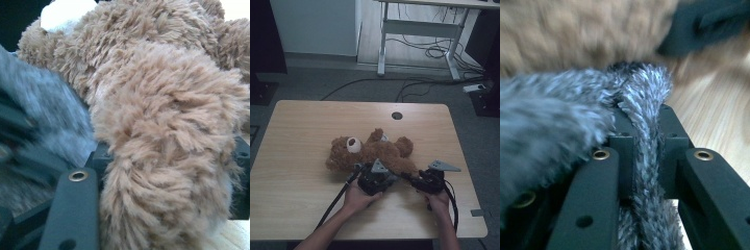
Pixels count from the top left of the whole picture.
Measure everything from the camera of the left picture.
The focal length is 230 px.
sensor-to-pixel [46, 117] distance (centimetres): 13.9
sensor-to-pixel [44, 173] distance (centimetres): 12.5
sensor-to-brown plush limb at [166, 151] distance (centimetres): 7.0
sensor-to-pixel [211, 185] distance (centimetres): 6.6
sensor-to-pixel [26, 121] distance (centimetres): 13.7
sensor-to-pixel [7, 100] distance (centimetres): 14.4
